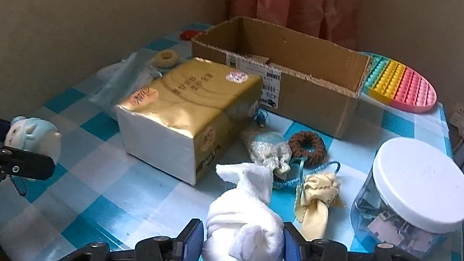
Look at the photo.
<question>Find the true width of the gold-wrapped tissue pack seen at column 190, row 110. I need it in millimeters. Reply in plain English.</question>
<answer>Edge to edge, the gold-wrapped tissue pack seen at column 190, row 110 spans 108 millimeters.</answer>
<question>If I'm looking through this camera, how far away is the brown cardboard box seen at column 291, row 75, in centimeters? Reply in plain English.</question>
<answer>Looking through the camera, the brown cardboard box seen at column 291, row 75 is about 32.0 centimeters away.</answer>
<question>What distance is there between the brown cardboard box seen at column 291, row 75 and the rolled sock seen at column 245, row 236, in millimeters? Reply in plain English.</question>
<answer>The 3D distance between the brown cardboard box seen at column 291, row 75 and the rolled sock seen at column 245, row 236 comes to 244 millimeters.</answer>
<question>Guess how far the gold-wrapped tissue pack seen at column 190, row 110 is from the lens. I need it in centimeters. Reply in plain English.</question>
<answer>From the viewpoint of this photo, the gold-wrapped tissue pack seen at column 190, row 110 is 25.5 centimeters away.</answer>
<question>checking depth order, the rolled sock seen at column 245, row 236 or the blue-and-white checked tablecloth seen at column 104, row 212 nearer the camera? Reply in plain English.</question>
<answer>Measured from the camera, the closer of the rolled sock seen at column 245, row 236 and the blue-and-white checked tablecloth seen at column 104, row 212 is the rolled sock.</answer>
